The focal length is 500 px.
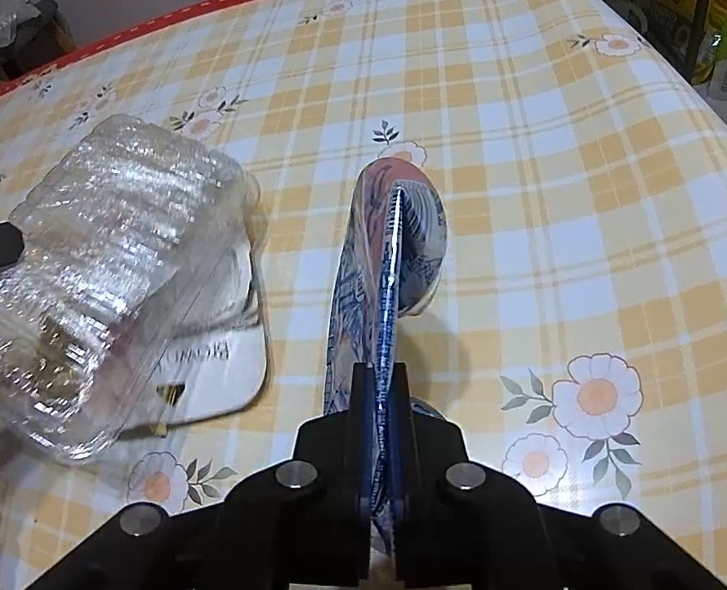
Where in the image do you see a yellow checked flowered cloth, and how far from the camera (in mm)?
(539, 130), 274 mm

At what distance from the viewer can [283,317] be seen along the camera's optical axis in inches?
10.22

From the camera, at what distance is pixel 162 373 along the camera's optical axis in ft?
0.760

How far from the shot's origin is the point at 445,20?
1.183 feet

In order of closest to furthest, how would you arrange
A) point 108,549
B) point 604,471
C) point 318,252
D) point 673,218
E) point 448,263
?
1. point 108,549
2. point 604,471
3. point 673,218
4. point 448,263
5. point 318,252

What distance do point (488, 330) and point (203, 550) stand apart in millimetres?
181

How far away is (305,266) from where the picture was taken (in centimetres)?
27.3

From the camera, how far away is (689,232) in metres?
0.194

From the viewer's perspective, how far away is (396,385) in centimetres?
10.7

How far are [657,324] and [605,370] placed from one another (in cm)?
3.0

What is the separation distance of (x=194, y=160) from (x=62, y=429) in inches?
5.83

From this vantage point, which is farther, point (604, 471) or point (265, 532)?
point (604, 471)

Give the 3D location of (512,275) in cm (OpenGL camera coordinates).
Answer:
(7.2, 0.9, -23.7)

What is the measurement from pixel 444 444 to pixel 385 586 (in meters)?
0.132

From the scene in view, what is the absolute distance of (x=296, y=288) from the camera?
26.7 centimetres

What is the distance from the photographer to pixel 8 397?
17.5cm

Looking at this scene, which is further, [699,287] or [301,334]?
[301,334]

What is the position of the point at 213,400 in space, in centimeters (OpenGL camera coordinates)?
(-7.4, -5.3, -23.9)
